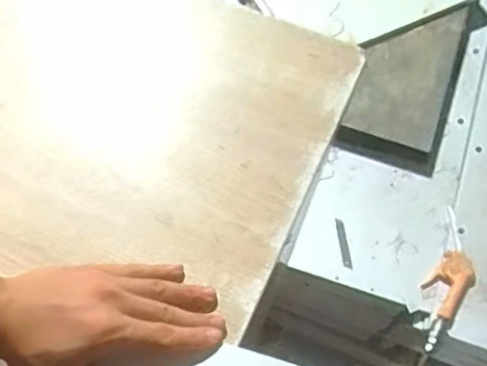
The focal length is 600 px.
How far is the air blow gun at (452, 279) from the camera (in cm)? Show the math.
Opposite edges: (449, 205), (425, 353)
Physical span ≈ 26.3 cm
Apparent span = √((449 - 425)² + (353 - 205)²) = 150 px
Distance = focal length × physical span / apparent span = 600 × 26.3 / 150 = 105.2 cm
